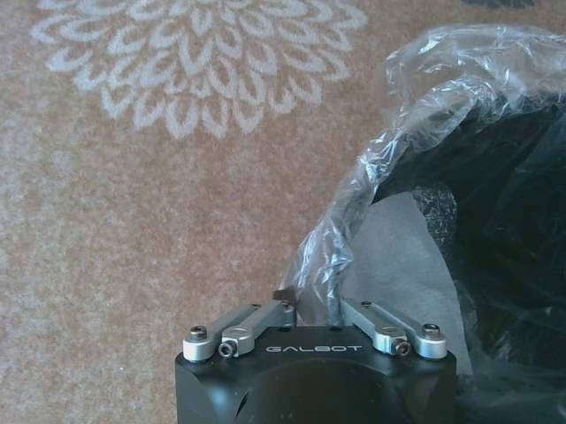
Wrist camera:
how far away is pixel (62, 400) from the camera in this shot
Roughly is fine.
Looks like 34 centimetres.
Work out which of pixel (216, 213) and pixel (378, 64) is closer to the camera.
Pixel (216, 213) is closest.
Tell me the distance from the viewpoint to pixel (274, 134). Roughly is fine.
I'd say 44 centimetres.
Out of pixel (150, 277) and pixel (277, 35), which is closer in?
The closer one is pixel (150, 277).
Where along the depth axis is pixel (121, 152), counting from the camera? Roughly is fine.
41 centimetres.
